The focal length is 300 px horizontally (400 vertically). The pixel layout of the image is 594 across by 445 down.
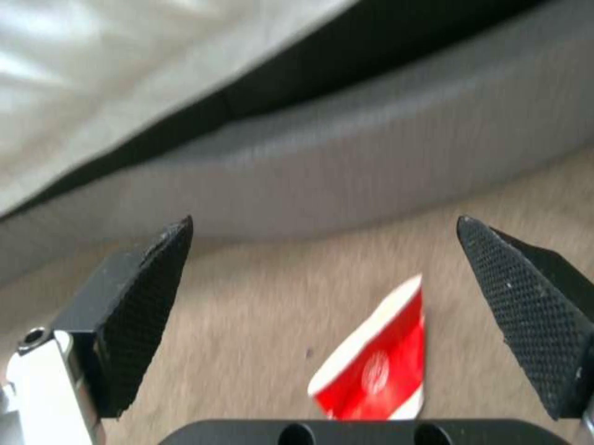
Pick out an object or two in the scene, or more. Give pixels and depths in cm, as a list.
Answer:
- cup [377, 364]: 36.2 cm

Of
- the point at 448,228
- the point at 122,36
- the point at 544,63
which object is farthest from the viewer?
the point at 448,228

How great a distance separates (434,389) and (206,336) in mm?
348

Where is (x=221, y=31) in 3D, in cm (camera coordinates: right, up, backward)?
(-7.1, 13.7, -28.6)

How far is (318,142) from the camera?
383 millimetres

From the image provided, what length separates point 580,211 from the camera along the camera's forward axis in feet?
1.23

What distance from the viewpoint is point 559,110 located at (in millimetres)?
373

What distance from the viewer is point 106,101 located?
32.1cm

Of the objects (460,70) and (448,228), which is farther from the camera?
(448,228)

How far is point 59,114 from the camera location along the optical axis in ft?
1.05

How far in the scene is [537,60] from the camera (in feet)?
1.11

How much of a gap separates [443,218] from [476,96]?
0.14 m

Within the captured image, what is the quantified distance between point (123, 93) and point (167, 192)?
16.6cm

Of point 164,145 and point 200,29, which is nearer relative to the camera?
point 200,29

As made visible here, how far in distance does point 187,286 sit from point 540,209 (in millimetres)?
560

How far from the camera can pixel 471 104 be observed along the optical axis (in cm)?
36.4

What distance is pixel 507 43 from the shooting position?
33.9 centimetres

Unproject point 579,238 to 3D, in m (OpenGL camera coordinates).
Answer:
(0.345, -0.013, -0.364)
